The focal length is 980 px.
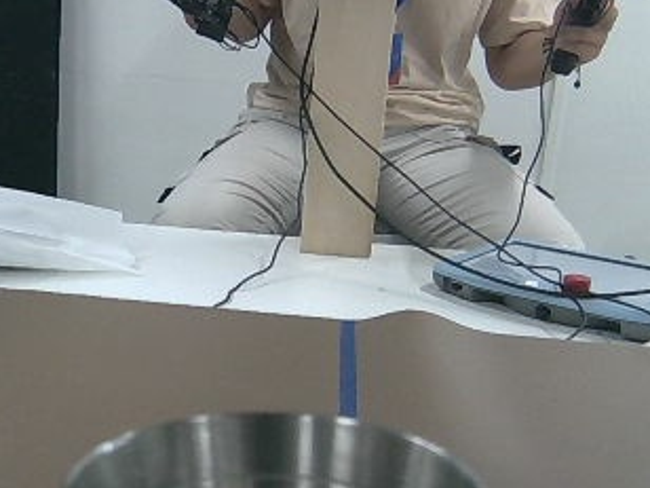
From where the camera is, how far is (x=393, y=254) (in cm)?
141.3

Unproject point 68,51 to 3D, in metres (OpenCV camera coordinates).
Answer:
(-0.654, -0.493, 2.474)

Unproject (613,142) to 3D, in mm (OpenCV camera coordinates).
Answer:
(715, -252, 2613)

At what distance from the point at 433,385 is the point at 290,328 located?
15.0cm

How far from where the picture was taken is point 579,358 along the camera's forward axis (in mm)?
832

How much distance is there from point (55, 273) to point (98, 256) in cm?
5.9

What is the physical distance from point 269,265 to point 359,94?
0.810ft

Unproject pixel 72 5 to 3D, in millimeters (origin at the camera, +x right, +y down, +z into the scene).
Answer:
(-636, -605, 2452)

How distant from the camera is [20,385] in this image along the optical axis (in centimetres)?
64.2

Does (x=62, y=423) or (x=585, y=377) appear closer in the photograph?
(x=62, y=423)

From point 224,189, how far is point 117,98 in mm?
1131

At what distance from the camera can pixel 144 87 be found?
2.507 m

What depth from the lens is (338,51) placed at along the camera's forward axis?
125.8cm

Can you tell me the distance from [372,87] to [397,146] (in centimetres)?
32.7

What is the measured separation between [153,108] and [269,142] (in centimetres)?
108.7

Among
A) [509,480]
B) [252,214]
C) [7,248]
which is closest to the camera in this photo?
[509,480]

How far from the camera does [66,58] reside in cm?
247.8

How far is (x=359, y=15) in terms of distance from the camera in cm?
124.9

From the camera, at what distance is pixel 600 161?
8.600 feet

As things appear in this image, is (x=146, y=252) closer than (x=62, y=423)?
No

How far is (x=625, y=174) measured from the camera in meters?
2.632

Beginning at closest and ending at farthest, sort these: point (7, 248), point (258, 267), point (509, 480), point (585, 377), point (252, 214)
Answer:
point (509, 480)
point (585, 377)
point (7, 248)
point (258, 267)
point (252, 214)

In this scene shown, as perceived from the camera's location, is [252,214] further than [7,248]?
Yes
